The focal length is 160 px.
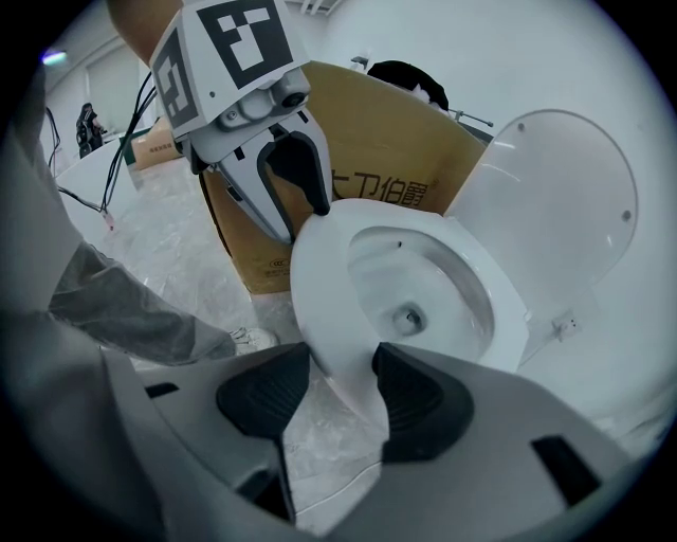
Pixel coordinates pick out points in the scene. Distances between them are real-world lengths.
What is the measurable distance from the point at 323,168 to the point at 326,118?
0.600ft

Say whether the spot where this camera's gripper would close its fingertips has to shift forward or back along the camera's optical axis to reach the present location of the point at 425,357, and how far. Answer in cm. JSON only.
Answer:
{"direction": "back", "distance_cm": 3.9}

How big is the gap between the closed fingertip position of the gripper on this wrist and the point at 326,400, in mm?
483

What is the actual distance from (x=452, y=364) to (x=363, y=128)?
0.373m

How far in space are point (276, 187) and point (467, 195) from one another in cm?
45.2

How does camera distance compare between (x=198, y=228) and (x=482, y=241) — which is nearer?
(x=482, y=241)

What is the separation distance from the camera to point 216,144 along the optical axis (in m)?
0.070

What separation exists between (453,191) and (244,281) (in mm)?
798

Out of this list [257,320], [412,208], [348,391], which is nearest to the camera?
[348,391]

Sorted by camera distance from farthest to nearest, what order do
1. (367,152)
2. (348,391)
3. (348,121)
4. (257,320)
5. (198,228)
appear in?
(198,228)
(257,320)
(367,152)
(348,121)
(348,391)

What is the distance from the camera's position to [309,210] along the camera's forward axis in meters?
0.369

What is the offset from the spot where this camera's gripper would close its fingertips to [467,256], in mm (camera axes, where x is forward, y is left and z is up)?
(202, -291, 74)

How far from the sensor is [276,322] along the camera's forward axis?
546 millimetres

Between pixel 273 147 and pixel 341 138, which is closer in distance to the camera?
pixel 273 147

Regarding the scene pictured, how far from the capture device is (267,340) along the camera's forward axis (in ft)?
1.562

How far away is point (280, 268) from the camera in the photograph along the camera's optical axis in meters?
0.512

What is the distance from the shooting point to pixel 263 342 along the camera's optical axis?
470 millimetres

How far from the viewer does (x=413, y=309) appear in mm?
445

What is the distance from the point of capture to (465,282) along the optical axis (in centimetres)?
32.9

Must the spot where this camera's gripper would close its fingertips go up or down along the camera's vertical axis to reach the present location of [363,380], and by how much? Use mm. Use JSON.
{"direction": "down", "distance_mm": 25}

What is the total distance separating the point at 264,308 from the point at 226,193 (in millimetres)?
439

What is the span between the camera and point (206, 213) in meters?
0.794

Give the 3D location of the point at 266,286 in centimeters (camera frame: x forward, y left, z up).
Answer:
(56.4, 28.9, -7.8)

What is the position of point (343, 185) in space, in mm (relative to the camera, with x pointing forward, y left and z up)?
(349, -2, 187)

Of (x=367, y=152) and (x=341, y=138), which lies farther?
(x=367, y=152)

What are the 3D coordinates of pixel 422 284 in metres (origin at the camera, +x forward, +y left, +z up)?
(0.419, -0.225, -0.052)

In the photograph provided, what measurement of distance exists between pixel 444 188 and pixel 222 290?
0.922 metres
